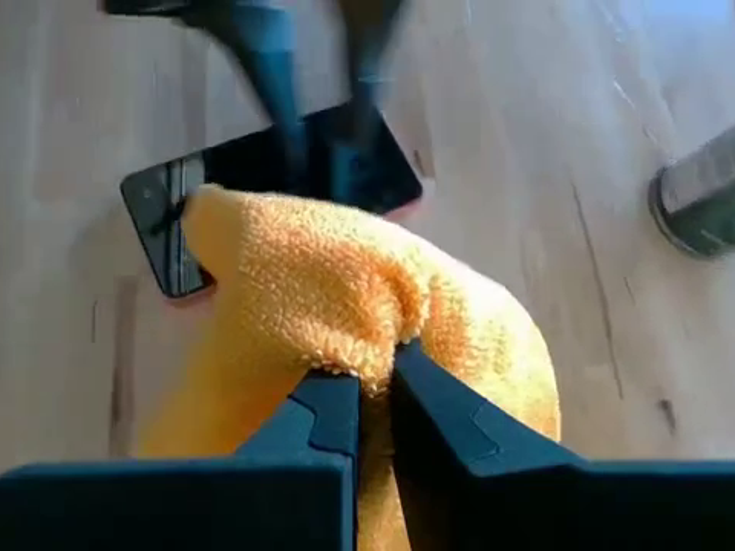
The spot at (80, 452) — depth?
Roughly 0.210 m from the viewpoint.
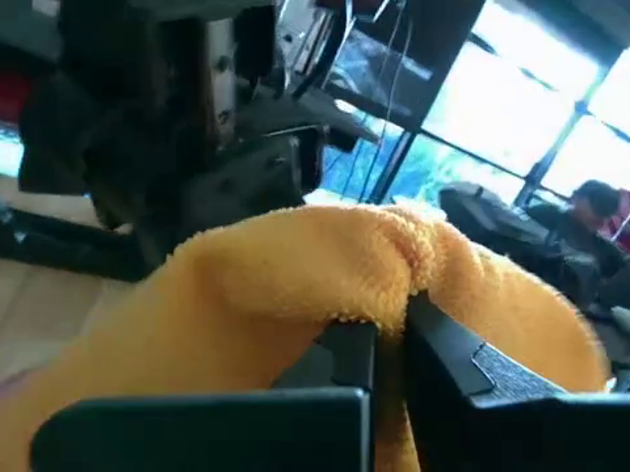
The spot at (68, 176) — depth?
Roughly 0.227 m from the viewpoint.
